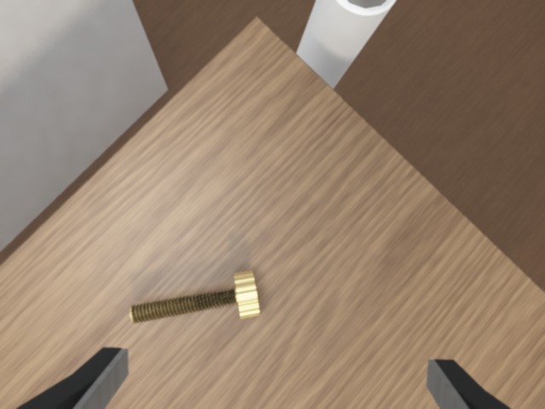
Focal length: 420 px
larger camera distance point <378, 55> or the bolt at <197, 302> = Point <378, 55>.
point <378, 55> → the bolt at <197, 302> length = 1.327 metres.
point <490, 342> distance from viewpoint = 0.495 metres.
